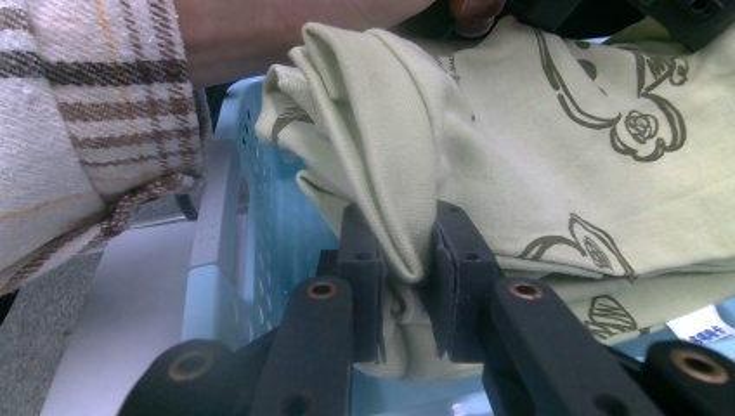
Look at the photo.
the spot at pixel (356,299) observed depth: 3.1 in
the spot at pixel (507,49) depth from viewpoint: 6.6 in
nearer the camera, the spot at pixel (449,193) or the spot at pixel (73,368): The spot at pixel (449,193)
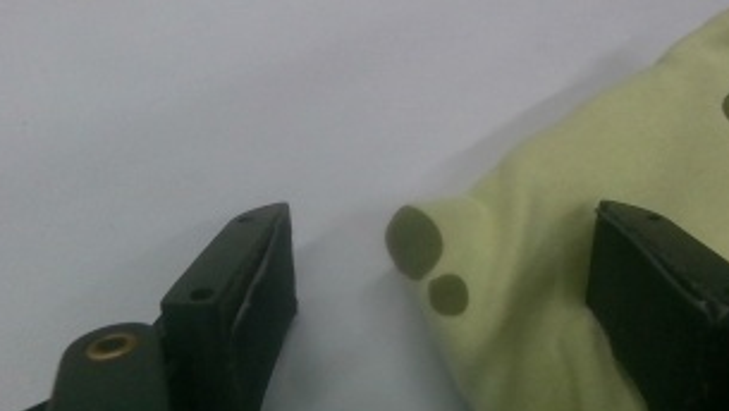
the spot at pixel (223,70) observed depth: 5.4 in
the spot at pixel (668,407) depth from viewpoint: 2.7 in
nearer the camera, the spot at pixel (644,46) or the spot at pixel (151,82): The spot at pixel (151,82)
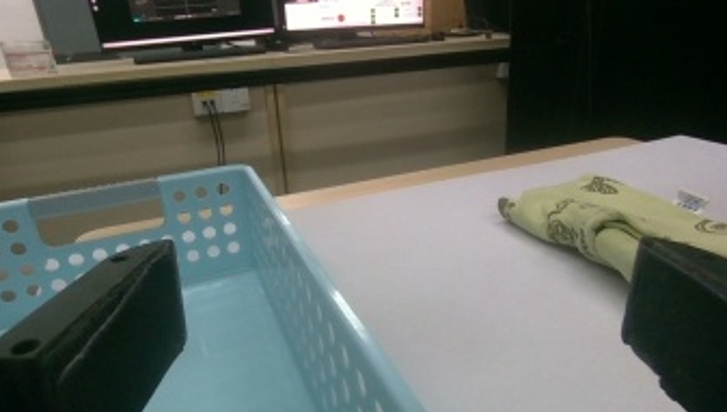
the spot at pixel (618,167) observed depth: 22.1 in
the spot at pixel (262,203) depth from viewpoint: 11.2 in
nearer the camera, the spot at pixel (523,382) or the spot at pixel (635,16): The spot at pixel (523,382)
